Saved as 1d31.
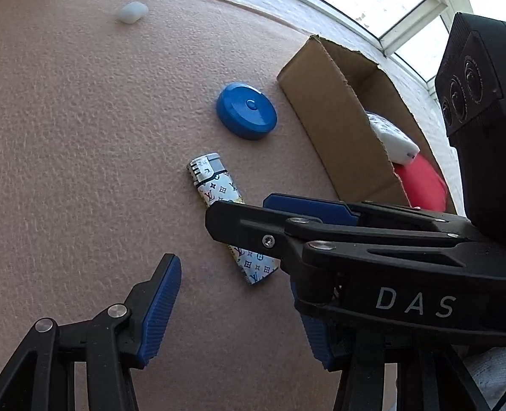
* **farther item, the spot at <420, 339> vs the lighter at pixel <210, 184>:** the lighter at pixel <210, 184>
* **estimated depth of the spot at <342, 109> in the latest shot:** 19.8 cm
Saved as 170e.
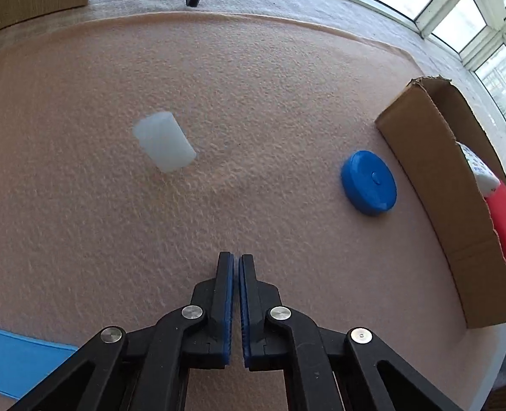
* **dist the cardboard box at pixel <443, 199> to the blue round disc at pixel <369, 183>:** 8.9 cm
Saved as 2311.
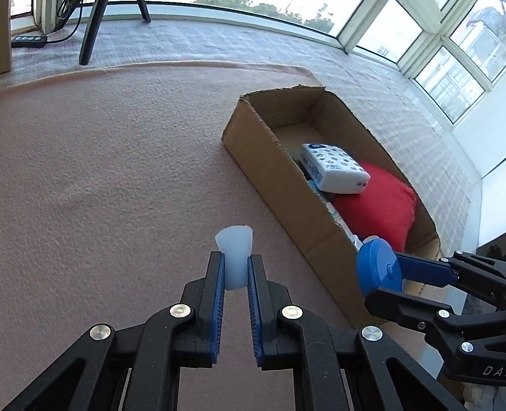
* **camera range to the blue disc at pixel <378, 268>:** 14.7 cm
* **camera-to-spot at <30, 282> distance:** 13.3 cm
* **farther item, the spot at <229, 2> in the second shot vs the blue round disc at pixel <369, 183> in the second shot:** the spot at <229, 2> in the second shot
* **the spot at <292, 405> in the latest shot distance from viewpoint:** 17.0 cm
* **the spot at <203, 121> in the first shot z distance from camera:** 17.8 cm
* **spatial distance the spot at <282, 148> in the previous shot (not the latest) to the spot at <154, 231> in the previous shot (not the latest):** 9.8 cm
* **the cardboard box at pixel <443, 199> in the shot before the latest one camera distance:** 18.9 cm
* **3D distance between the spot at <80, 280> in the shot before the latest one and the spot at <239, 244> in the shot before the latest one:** 8.4 cm
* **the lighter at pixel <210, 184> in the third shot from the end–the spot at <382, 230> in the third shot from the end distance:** 10.0 cm
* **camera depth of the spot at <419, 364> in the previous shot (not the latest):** 15.0 cm
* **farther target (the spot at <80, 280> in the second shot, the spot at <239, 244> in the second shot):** the spot at <239, 244> in the second shot
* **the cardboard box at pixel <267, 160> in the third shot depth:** 23.5 cm
